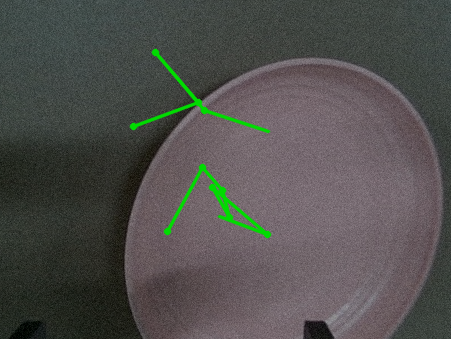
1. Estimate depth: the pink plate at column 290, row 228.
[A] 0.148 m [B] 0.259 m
B
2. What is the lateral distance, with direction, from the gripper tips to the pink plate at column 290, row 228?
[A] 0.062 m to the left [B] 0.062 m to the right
B
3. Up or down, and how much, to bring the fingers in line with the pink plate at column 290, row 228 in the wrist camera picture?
0.017 m up
